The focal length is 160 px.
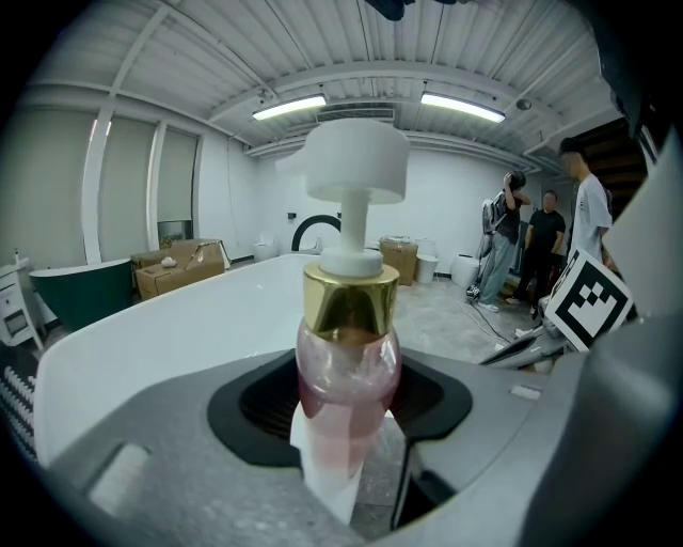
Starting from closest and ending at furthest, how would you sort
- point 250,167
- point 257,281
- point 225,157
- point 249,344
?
point 249,344
point 257,281
point 225,157
point 250,167

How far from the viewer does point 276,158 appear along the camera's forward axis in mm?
3294

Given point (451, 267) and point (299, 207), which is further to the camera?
point (299, 207)

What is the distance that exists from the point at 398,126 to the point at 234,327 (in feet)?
13.122

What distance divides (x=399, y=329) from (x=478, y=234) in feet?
9.584

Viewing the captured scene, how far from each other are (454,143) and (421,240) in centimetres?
198.7

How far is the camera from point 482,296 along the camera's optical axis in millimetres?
1768

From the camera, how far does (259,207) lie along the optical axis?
366.2 centimetres

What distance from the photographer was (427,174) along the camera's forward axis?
2.670 meters

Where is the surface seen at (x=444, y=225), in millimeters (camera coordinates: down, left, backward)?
(-885, -2066, -2832)

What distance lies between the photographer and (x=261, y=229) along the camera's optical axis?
3.772m

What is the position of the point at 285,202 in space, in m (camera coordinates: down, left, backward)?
(-1.590, 1.284, -3.506)

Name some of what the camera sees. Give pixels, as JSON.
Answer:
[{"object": "bottle", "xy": [348, 373]}]

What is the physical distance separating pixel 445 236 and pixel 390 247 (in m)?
1.449

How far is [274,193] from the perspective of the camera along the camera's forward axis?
3.509 meters

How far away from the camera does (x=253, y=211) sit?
3.660 m

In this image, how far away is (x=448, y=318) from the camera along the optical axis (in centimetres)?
150.6

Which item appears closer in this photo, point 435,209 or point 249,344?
point 249,344
